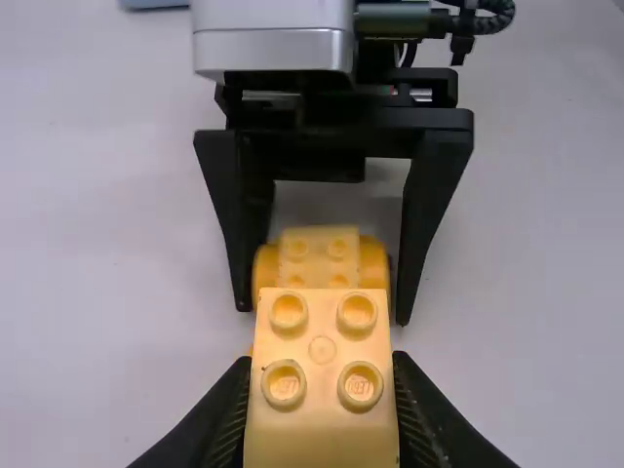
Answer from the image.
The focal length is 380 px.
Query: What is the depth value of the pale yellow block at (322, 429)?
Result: Looks like 7.6 cm.
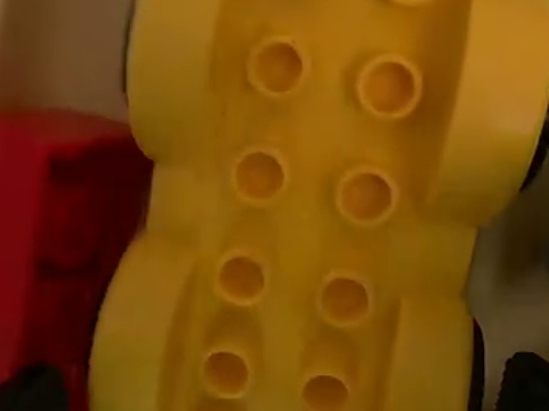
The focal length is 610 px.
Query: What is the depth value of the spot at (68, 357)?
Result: Looks like 10.2 cm.
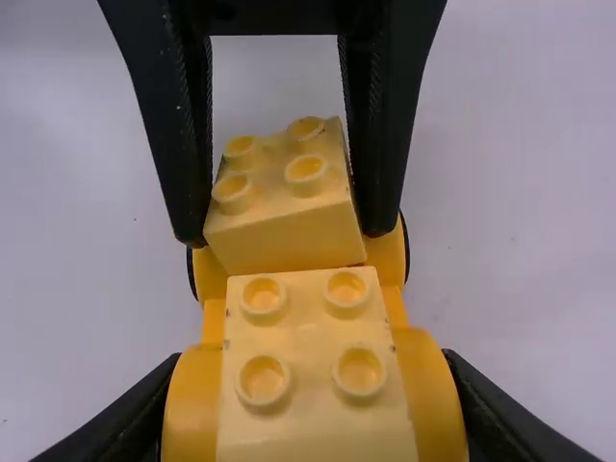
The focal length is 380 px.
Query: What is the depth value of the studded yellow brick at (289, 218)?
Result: Looks like 8.5 cm.
